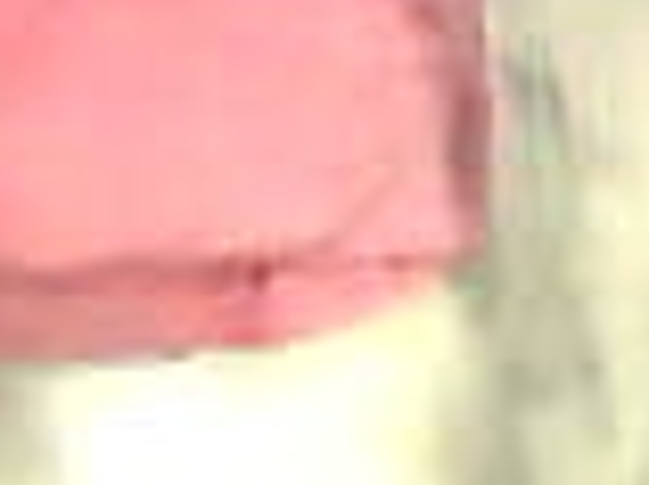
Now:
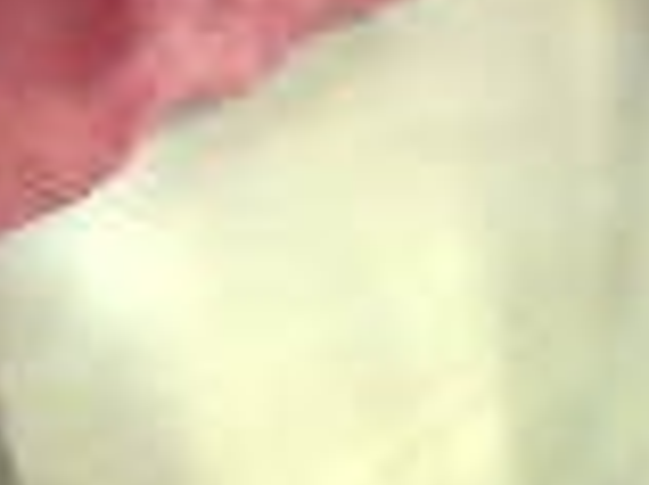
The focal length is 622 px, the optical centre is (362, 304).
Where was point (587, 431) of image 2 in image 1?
[556, 457]
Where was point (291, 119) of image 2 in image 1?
[425, 300]
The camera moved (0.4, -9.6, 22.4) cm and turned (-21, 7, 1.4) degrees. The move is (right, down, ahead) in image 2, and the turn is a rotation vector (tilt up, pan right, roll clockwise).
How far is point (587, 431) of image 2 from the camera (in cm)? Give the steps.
Same point in image 1: (556, 457)
Lens distortion: too large to triangulate
Depth by eye: about 20.3 cm
